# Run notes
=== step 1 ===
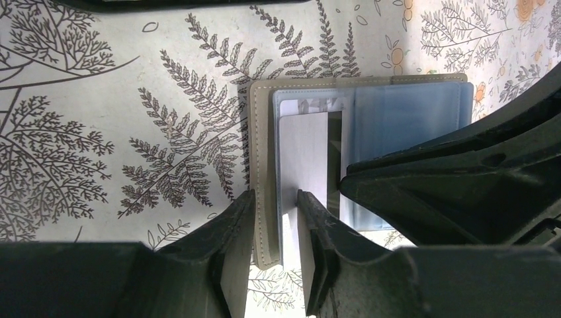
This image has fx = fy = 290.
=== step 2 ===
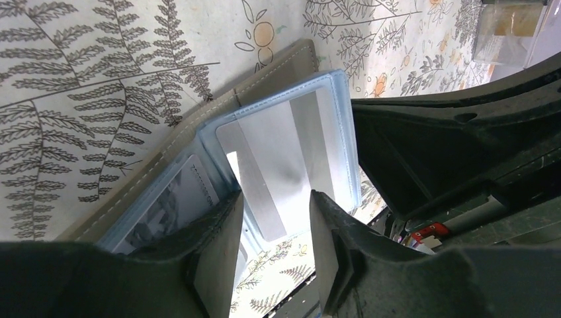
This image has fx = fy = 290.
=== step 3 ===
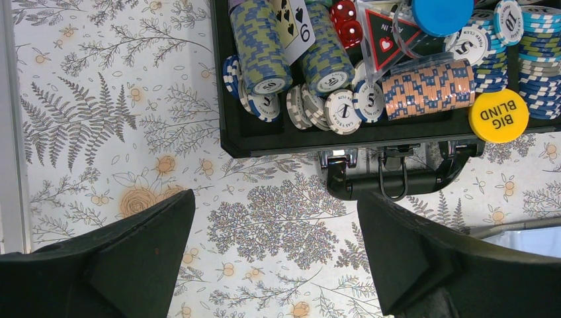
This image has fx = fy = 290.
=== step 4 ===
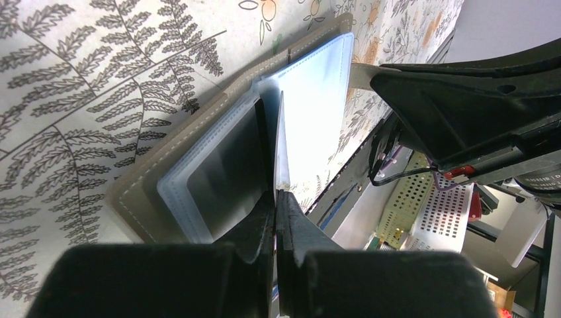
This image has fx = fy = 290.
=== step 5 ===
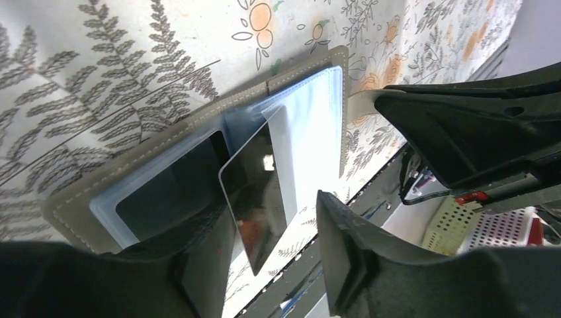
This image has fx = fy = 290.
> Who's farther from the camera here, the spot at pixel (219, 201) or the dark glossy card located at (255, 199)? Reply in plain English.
Out of the spot at pixel (219, 201) and the dark glossy card located at (255, 199), the one further from the camera is the dark glossy card located at (255, 199).
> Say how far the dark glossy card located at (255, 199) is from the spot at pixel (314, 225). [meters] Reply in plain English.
The straight-line distance between the dark glossy card located at (255, 199) and the spot at pixel (314, 225) is 0.12 m.
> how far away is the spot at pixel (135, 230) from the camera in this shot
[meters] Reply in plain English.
The photo places the spot at pixel (135, 230) at a depth of 0.12 m.
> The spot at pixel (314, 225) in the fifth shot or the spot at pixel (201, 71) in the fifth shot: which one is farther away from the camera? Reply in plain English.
Of the pair the spot at pixel (314, 225) in the fifth shot and the spot at pixel (201, 71) in the fifth shot, the one farther out is the spot at pixel (314, 225) in the fifth shot.
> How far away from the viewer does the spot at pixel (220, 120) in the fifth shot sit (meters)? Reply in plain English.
The camera is separated from the spot at pixel (220, 120) in the fifth shot by 0.13 m.
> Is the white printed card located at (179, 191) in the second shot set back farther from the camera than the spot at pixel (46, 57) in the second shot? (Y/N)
Y.
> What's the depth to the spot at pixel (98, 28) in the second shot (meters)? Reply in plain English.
The spot at pixel (98, 28) in the second shot lies at roughly 0.09 m from the camera.
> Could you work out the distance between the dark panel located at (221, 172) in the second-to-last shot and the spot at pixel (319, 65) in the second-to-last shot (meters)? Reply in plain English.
A string stretched from the dark panel located at (221, 172) in the second-to-last shot to the spot at pixel (319, 65) in the second-to-last shot would measure 0.08 m.
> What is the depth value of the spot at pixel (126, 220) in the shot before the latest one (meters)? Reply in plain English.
The distance between the camera and the spot at pixel (126, 220) in the shot before the latest one comes out to 0.10 m.
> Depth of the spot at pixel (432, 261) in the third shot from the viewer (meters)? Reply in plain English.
The distance between the camera and the spot at pixel (432, 261) in the third shot comes out to 0.08 m.
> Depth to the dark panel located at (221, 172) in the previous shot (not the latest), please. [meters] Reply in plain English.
The photo places the dark panel located at (221, 172) in the previous shot (not the latest) at a depth of 0.13 m.
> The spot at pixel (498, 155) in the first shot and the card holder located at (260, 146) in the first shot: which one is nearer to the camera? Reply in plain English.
Between the card holder located at (260, 146) in the first shot and the spot at pixel (498, 155) in the first shot, the nearer to the camera turns out to be the spot at pixel (498, 155) in the first shot.
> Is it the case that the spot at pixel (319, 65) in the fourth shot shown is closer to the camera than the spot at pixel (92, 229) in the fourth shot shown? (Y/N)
N.
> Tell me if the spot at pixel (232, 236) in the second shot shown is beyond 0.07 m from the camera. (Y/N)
Y.
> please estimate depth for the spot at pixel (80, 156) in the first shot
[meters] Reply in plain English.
The depth of the spot at pixel (80, 156) in the first shot is 0.11 m.
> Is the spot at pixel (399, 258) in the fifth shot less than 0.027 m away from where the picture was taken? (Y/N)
N.
